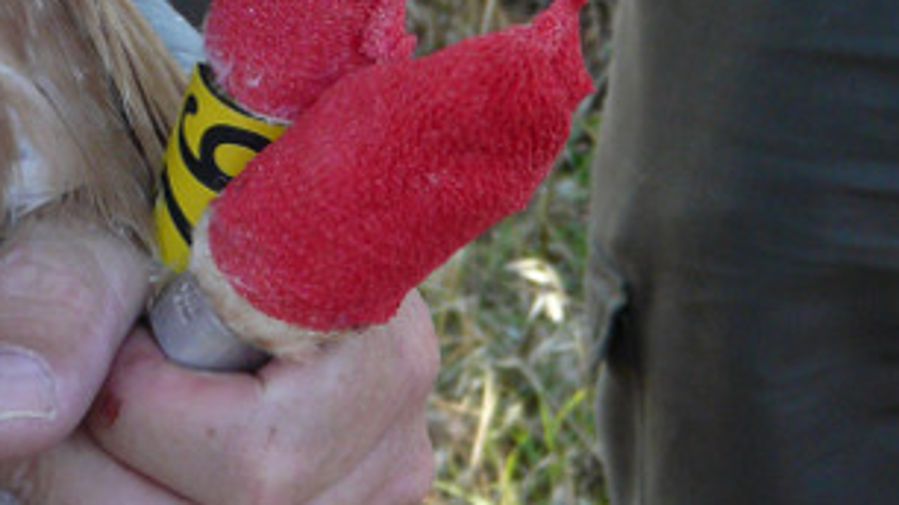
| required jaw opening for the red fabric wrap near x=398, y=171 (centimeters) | 3.8 |
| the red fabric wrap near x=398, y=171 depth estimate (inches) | 23.7 |
